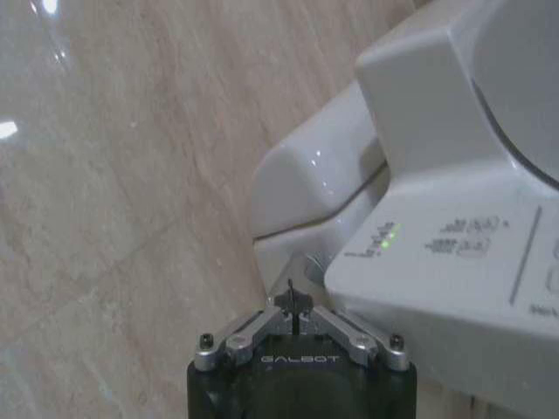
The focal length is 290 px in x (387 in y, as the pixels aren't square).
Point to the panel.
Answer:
(454,263)

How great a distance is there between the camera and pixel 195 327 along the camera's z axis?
1.409ft

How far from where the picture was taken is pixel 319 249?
280 millimetres

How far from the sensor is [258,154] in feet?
1.753
